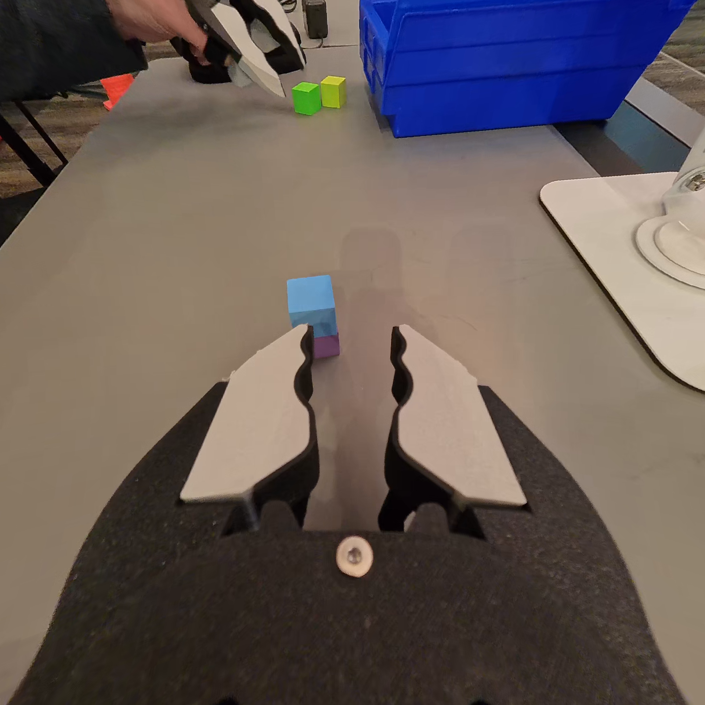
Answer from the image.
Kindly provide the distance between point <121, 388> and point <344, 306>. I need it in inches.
Straight line: 6.2 in.
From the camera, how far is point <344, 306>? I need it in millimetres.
I'd estimate 222 mm.
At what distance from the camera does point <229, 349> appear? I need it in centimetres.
The depth is 20.5 cm.
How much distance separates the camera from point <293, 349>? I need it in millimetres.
Depth: 107 mm.
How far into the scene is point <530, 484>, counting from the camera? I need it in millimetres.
It's about 65 mm away.
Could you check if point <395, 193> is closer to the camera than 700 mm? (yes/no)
Yes
